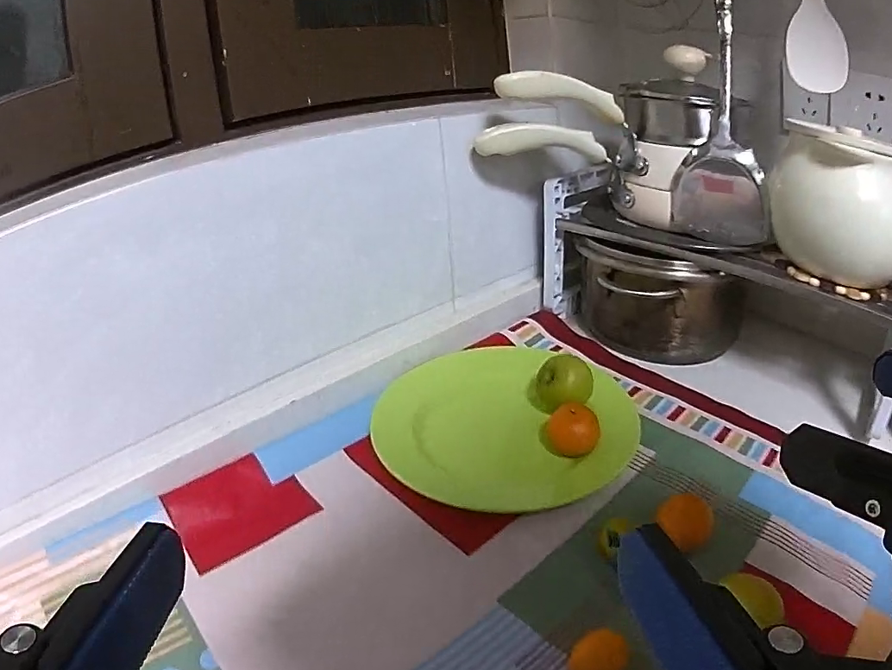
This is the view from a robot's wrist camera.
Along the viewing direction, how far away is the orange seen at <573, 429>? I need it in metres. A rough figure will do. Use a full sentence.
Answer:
Relative to the camera, the orange seen at <573, 429> sits at a depth of 0.38 m.
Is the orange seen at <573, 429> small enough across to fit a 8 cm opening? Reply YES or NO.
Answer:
YES
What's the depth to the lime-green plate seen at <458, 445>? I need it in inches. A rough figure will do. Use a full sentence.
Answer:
The lime-green plate seen at <458, 445> lies at roughly 17 in from the camera.
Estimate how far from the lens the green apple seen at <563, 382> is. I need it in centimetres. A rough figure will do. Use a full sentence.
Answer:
The green apple seen at <563, 382> lies at roughly 42 cm from the camera.
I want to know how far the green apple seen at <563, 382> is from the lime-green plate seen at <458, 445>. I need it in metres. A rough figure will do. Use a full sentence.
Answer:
The distance separating the green apple seen at <563, 382> and the lime-green plate seen at <458, 445> is roughly 0.10 m.
